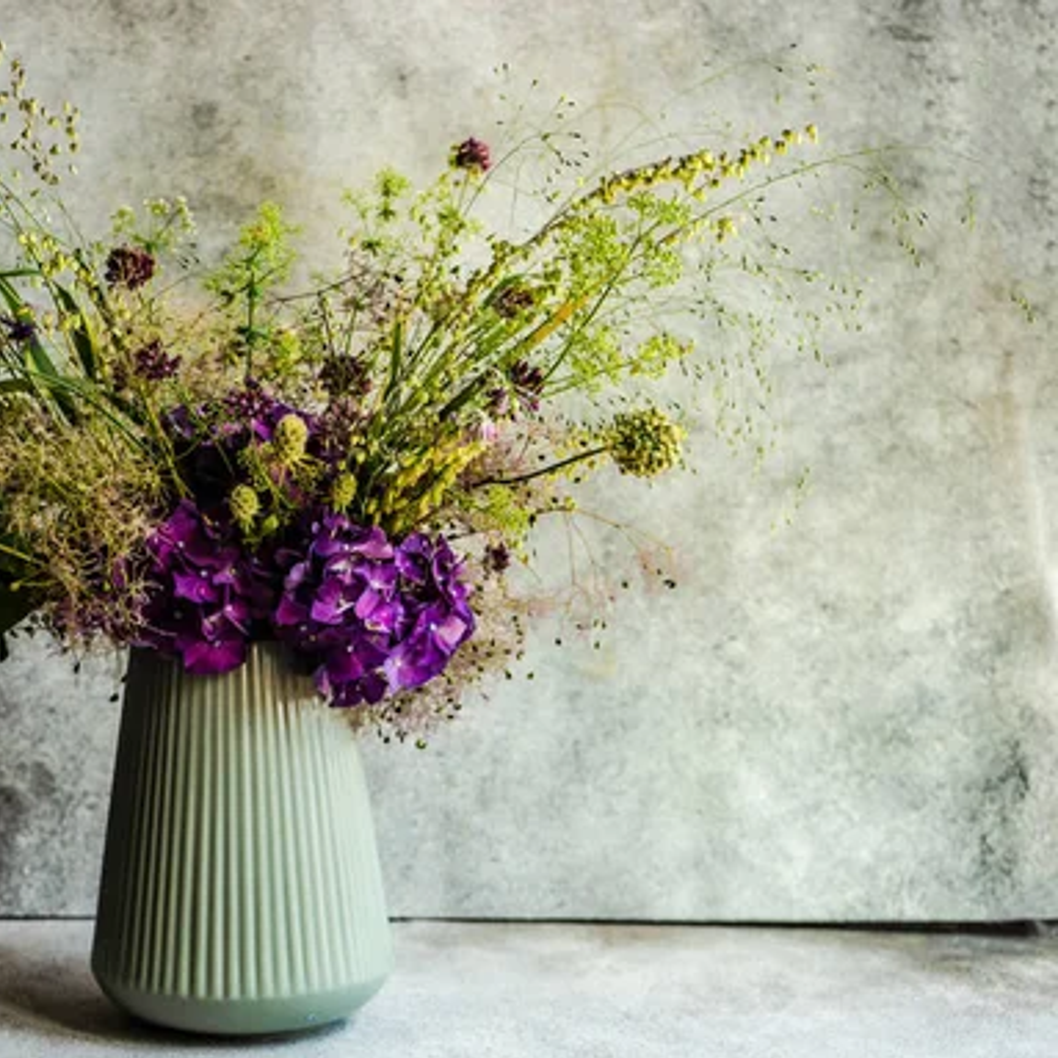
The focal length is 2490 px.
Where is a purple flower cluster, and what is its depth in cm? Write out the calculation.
Pixel: (310, 606)
Endpoints: (150, 578), (473, 622)
Apparent size = √((473 − 150)² + (622 − 578)²) = 326 px
Real size ≈ 16.5 cm
Depth = focal length × real size / apparent size = 2490 × 16.5 / 326 = 126.0 cm
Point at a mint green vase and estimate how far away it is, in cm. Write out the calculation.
Pixel: (238, 854)
Endpoints: (219, 675), (255, 1034)
Apparent size = √((255 − 219)² + (1034 − 675)²) = 361 px
Real size ≈ 18.6 cm
Depth = focal length × real size / apparent size = 2490 × 18.6 / 361 = 128.3 cm
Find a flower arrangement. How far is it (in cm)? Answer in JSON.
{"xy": [191, 379], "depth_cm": 128.9}
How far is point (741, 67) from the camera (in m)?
1.63
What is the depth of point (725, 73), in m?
1.62
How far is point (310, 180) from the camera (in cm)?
162.8
